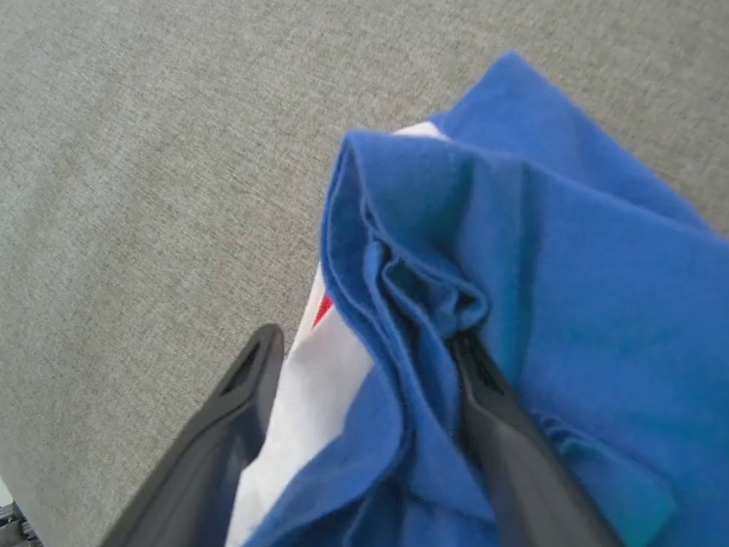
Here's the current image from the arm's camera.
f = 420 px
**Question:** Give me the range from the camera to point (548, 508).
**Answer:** Estimated at 60 millimetres.

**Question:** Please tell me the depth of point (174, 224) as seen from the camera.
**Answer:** Roughly 164 millimetres.

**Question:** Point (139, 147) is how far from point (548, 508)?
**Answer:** Estimated: 191 millimetres.

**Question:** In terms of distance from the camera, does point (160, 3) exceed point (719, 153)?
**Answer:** Yes

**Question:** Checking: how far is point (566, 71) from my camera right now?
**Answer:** Point (566, 71) sits about 131 millimetres away.

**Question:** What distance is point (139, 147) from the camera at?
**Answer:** 178 millimetres.

